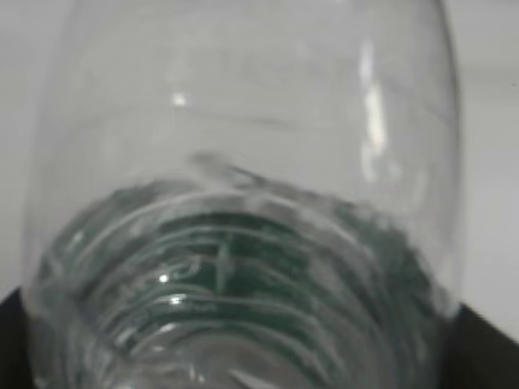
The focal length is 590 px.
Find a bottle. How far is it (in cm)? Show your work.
Location: (213, 84)
Edge pixels: (39, 130), (458, 130)
Size in pixels = 458 - 39 = 419 px
Actual size ≈ 22.4 cm
Depth = focal length * actual size / size in pixels = 590 * 22.4 / 419 = 31.5 cm
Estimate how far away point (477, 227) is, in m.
0.252
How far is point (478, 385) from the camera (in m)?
0.071
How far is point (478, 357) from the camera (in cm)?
7.7
